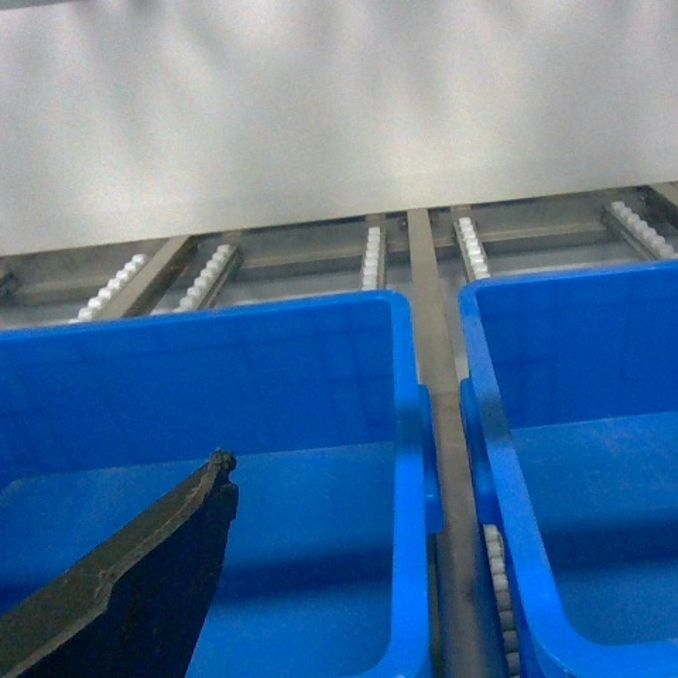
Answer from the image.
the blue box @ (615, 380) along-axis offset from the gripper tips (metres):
0.359
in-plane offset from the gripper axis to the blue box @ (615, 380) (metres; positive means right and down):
[+0.166, +0.208]
